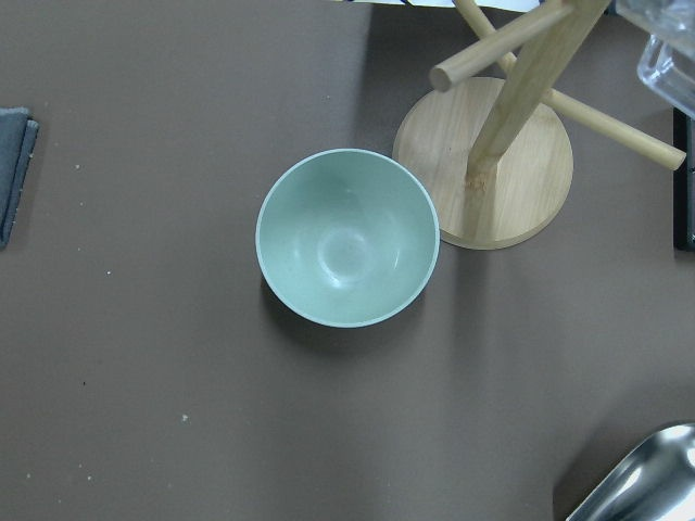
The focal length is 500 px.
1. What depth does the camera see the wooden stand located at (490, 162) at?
I'd say 39.2cm.
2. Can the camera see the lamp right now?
No
